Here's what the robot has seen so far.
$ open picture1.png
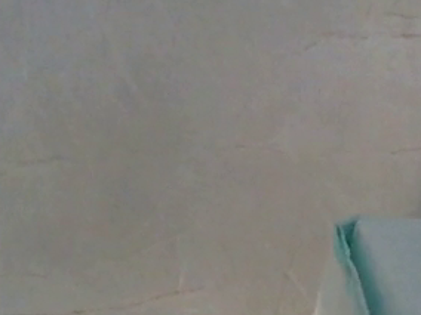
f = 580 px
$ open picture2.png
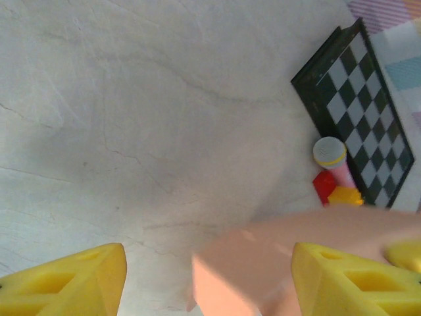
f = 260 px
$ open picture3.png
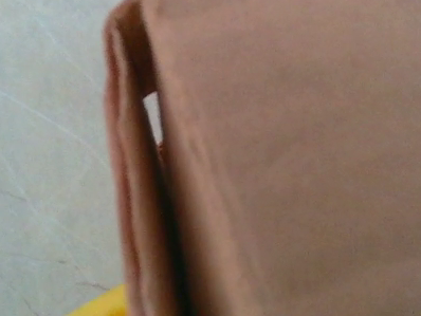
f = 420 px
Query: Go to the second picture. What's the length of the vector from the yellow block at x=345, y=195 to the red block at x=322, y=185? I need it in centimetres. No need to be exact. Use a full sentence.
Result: From the yellow block at x=345, y=195 to the red block at x=322, y=185 it is 4 cm.
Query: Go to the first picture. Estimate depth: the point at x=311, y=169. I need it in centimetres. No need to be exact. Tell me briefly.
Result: The scene depth at the point at x=311, y=169 is 14 cm.
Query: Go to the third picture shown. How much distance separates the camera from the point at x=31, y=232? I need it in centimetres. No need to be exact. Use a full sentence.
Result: Relative to the camera, the point at x=31, y=232 sits at a depth of 13 cm.
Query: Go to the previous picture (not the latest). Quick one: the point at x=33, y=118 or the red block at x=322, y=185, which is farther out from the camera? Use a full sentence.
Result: From the camera's viewpoint, the farther of the red block at x=322, y=185 and the point at x=33, y=118 is the red block at x=322, y=185.
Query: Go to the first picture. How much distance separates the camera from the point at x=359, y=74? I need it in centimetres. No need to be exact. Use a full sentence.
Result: The image puts the point at x=359, y=74 at a depth of 14 cm.
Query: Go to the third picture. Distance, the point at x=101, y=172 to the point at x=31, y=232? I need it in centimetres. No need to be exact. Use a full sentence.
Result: The straight-line distance between the point at x=101, y=172 and the point at x=31, y=232 is 3 cm.
